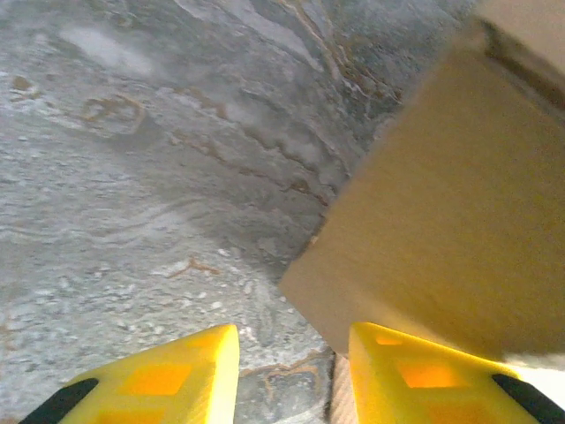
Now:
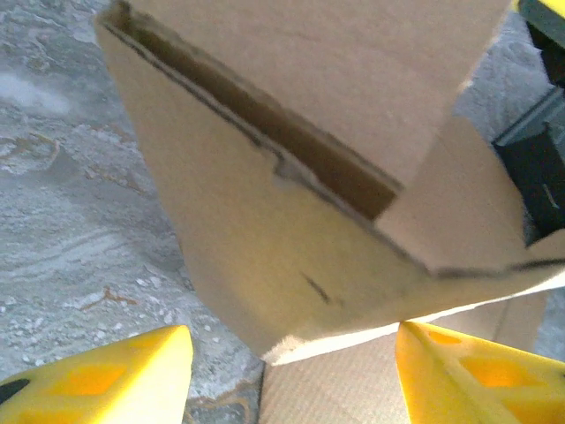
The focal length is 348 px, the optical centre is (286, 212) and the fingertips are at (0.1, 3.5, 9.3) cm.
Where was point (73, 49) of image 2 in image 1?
[154, 6]
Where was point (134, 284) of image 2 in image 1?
[216, 254]
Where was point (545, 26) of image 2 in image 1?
out of view
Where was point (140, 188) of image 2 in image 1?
[220, 156]
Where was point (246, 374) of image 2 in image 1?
[317, 345]
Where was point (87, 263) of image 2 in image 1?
[173, 232]
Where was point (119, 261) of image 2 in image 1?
[202, 230]
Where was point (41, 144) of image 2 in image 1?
[126, 107]
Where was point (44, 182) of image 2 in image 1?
[130, 147]
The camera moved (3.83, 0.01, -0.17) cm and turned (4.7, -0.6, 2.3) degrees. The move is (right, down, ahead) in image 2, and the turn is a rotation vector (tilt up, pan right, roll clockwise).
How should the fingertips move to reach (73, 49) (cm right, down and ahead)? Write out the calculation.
In image 1: (154, 6)
Lens distortion: small
With the camera's turn undone = (154, 6) rotated by (-4.7, 0.6, -2.3) degrees = (156, 49)
Parallax in x = 156 - 73 = 83 px
Pixels from centre = 156 - 286 = -130 px
Depth = (focal length × move right - pixels from centre × move ahead) / parallax = (348 × 3.83 - (-130) × (-0.17)) / 83 = (1332.84 - 22.1) / 83 = 1310.74 / 83 = 15.8 cm
Right of the camera ≈ -9.8 cm
Down from the camera ≈ -7.5 cm
From the fingertips = (right, down, depth) - fingertips = (-9.8, -7.5, 15.8) - (0.1, 3.5, 9.3) = (-9.9, -11.0, 6.5) cm
Between the fingers? no
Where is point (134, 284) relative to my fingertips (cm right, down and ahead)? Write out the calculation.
In image 1: (216, 254)
Lens distortion: small
With the camera's turn undone = (216, 254) rotated by (-4.7, 0.6, -2.3) degrees = (221, 286)
Parallax in x = 221 - 134 = 87 px
Pixels from centre = 221 - 286 = -65 px
Depth = (focal length × move right - pixels from centre × move ahead) / parallax = (348 × 3.83 - (-65) × (-0.17)) / 87 = (1332.84 - 11.05) / 87 = 1321.79 / 87 = 15.2 cm
Right of the camera = (x - centre x) × depth / focal length = (134 - 286) × 15.2 / 348 = -6.6 cm
Down from the camera = (y - centre y) × depth / focal length = (284 - 212) × 15.2 / 348 = 3.1 cm
From the fingertips = (right, down, depth) - fingertips = (-6.6, 3.1, 15.2) - (0.1, 3.5, 9.3) = (-6.7, -0.4, 5.9) cm
Between the fingers? no
